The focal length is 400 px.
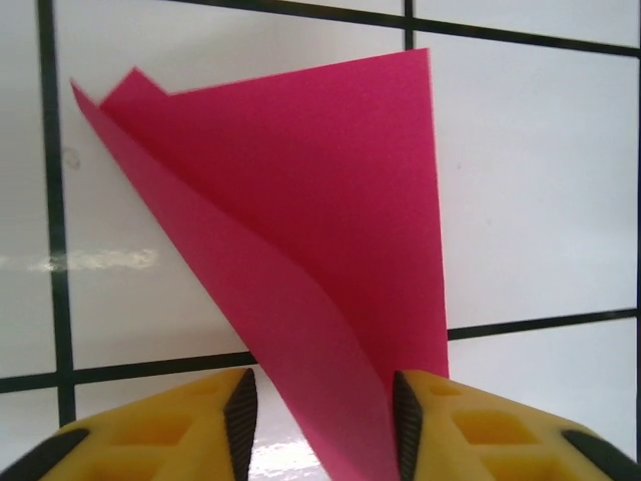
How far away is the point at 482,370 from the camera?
13.6 centimetres

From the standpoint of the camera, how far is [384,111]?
12.2cm

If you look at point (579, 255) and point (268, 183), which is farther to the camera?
point (579, 255)

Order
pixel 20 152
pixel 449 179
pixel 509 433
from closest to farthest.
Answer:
1. pixel 509 433
2. pixel 20 152
3. pixel 449 179

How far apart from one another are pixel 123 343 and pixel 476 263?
0.363 ft

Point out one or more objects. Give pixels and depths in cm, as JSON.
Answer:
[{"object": "paper", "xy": [332, 199], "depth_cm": 11.7}]

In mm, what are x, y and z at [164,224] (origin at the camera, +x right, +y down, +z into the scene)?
(-41, -5, 106)

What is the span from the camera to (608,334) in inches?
5.96

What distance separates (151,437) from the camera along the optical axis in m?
0.07

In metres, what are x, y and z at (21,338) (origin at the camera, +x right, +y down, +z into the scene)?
(-0.074, 0.024, 0.098)

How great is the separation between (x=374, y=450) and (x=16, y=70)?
0.14 metres

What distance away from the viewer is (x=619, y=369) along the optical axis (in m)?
0.15

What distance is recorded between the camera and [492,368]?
0.14 metres

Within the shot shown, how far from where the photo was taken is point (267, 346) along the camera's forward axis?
11.2 centimetres

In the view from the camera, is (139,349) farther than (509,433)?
Yes

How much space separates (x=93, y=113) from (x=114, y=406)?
0.08 metres

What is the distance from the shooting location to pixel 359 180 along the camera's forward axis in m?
0.12

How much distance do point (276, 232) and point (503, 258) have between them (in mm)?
80
